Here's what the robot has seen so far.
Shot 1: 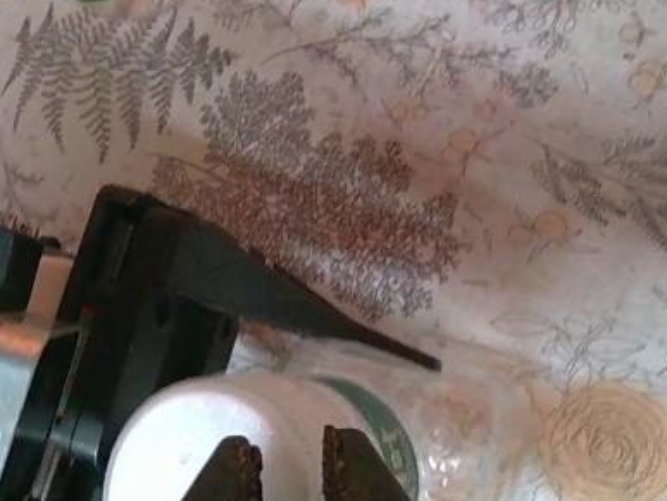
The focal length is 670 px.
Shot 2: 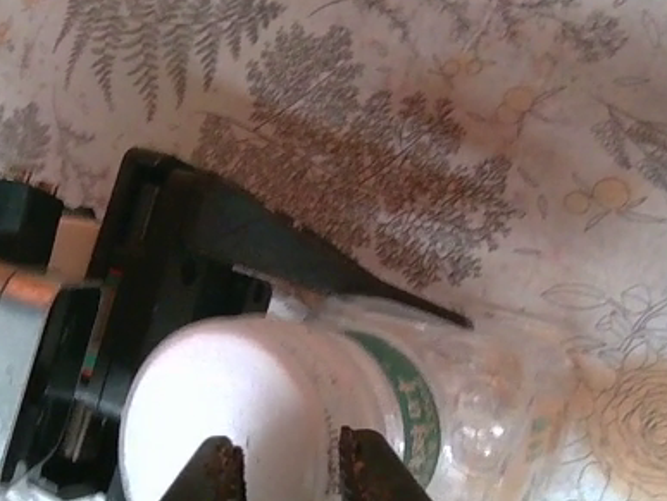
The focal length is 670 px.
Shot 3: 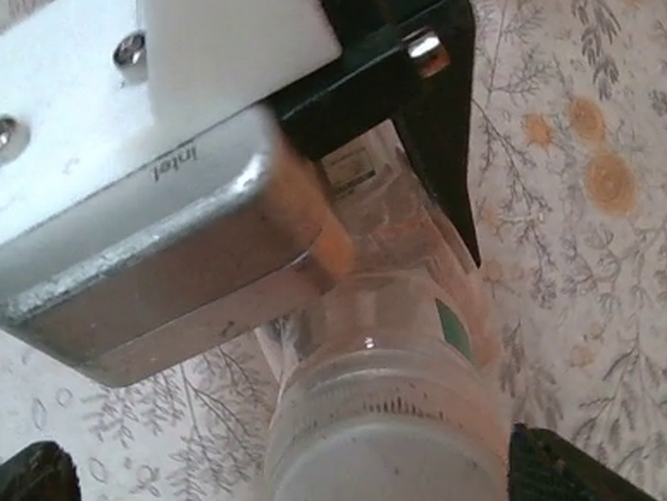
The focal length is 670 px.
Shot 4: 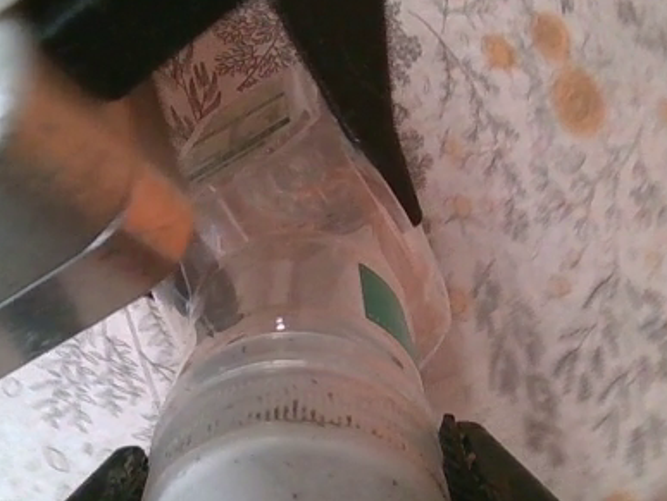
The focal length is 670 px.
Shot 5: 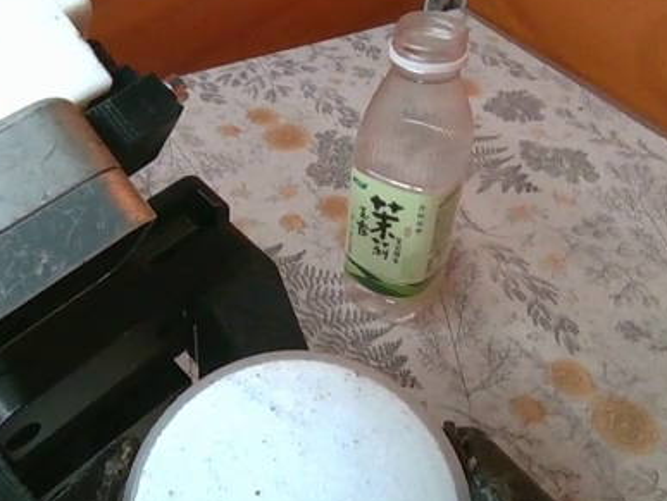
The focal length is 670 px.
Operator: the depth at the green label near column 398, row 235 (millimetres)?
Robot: 396 mm
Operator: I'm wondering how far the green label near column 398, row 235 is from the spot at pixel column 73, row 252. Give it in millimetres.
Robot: 318 mm
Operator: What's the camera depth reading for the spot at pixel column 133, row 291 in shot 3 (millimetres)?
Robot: 75 mm
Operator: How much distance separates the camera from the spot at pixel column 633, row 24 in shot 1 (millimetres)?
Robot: 252 mm
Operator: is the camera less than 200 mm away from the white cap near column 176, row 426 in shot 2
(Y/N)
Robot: Y
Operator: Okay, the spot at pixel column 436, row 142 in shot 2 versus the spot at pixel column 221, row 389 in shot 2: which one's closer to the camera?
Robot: the spot at pixel column 221, row 389 in shot 2
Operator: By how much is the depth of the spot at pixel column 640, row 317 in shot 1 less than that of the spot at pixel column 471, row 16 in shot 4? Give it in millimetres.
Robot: 128 mm
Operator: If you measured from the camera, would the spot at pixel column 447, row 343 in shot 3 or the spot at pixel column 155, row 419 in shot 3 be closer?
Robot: the spot at pixel column 447, row 343 in shot 3
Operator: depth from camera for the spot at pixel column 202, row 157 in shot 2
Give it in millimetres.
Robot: 316 mm
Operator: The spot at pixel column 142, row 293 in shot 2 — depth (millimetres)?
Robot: 175 mm
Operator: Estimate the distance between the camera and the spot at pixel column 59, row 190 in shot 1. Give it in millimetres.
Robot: 343 mm
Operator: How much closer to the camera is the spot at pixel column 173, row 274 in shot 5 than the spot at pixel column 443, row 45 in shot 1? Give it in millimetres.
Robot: 126 mm
